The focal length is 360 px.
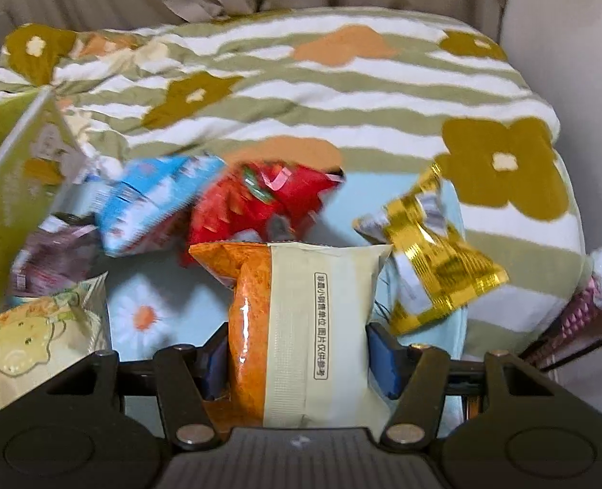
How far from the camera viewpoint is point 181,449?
54 millimetres

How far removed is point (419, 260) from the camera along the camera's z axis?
222 mm

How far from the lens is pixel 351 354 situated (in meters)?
0.12

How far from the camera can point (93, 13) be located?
1098 millimetres

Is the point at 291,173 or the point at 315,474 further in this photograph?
the point at 291,173

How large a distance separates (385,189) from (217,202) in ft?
0.50

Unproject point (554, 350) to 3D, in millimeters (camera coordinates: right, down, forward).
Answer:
(626, 259, 691)

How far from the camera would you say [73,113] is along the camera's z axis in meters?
0.81

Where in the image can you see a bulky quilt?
(293, 79)

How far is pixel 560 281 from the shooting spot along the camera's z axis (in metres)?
0.45

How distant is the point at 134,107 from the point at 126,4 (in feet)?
2.50

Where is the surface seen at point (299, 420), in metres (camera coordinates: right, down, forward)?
(-0.001, 0.058, 0.107)

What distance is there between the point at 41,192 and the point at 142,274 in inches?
6.25

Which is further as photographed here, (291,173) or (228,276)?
(291,173)

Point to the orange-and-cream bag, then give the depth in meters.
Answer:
(303,334), 0.118 meters

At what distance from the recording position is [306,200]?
0.23 metres

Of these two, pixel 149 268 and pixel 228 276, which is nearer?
pixel 228 276

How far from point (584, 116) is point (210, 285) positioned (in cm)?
90.8

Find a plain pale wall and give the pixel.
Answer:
(590, 70)

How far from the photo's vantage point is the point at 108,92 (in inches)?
33.55
